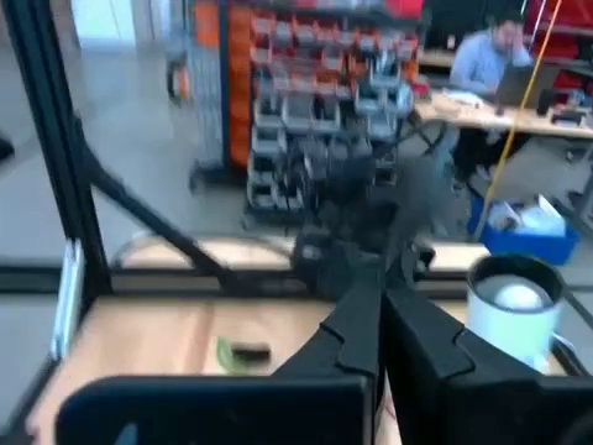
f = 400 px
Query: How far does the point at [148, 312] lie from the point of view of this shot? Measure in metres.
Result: Looks like 0.640 metres.
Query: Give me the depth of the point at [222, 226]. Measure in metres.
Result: I'd say 2.298 metres.
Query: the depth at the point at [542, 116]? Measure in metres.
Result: The camera is 2.272 metres from the point at [542, 116].
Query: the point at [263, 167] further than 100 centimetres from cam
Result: Yes.
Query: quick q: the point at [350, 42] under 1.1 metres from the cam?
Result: No.
